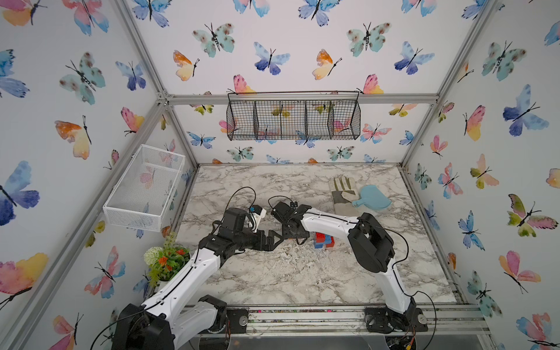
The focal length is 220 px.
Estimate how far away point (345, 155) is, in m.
1.24
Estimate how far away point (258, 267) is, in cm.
87.5
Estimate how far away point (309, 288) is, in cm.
82.5
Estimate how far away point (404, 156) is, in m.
1.22
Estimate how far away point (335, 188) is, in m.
1.12
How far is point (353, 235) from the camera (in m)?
0.53
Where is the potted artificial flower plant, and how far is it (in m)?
(164, 262), 0.691 m
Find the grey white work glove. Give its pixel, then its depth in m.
(347, 186), 1.123 m
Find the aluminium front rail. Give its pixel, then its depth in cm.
(321, 319), 76.4 cm
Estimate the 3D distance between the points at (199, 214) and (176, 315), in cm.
63.8
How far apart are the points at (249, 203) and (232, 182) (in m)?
0.17
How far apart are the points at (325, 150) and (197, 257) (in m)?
0.88
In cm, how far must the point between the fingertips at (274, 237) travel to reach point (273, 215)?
8.5
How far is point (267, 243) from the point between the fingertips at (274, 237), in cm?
9.6
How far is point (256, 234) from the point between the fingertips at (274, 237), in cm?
10.4
